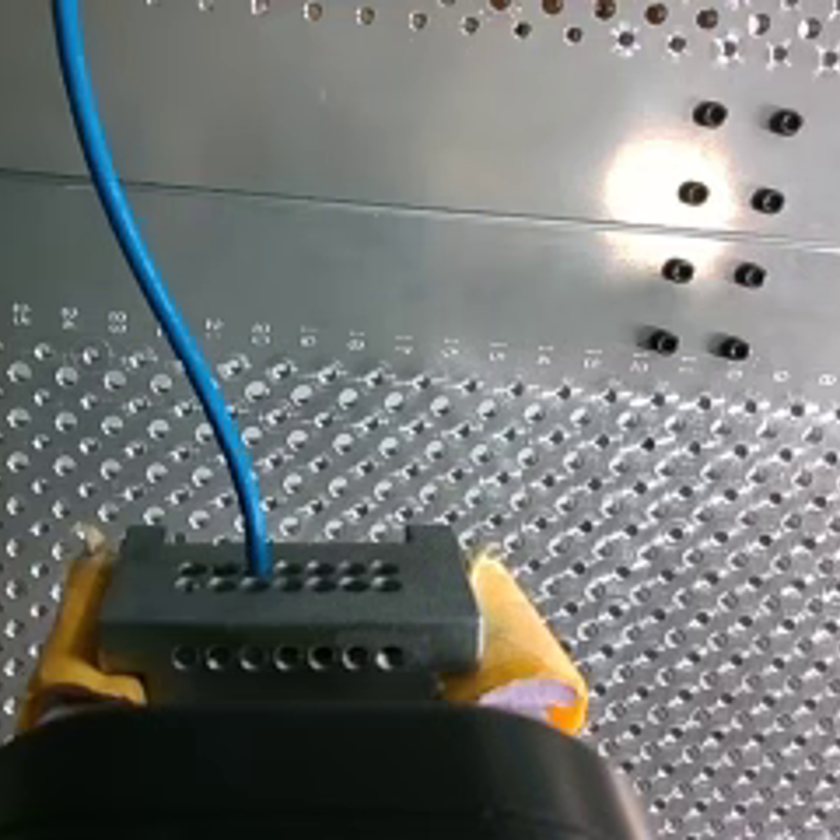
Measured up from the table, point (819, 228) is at 0.0 centimeters.
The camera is 43.2 centimeters above the table.
